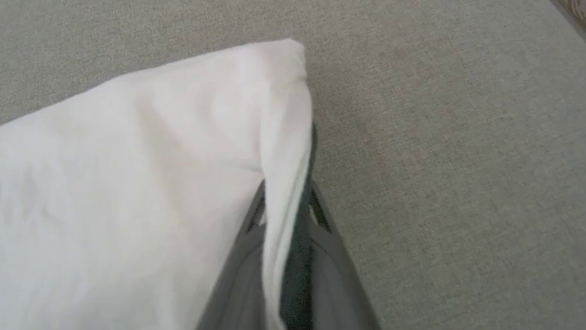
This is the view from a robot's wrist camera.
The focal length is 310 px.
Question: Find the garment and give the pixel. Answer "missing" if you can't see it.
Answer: x=78, y=202

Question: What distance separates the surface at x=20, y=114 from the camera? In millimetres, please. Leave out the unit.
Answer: 186

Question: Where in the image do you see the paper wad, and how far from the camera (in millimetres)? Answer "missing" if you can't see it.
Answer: missing

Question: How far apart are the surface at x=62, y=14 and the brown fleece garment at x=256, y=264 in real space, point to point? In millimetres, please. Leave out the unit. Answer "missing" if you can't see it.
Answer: missing

